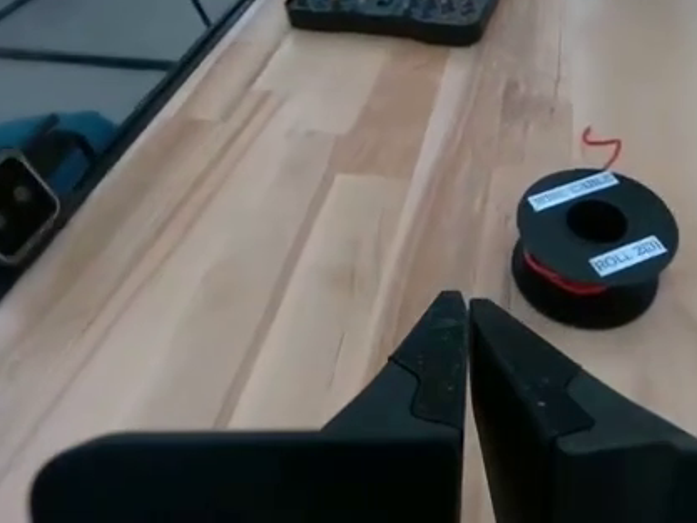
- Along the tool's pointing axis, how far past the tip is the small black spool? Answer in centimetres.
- 10.7 centimeters
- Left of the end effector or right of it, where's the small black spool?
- right
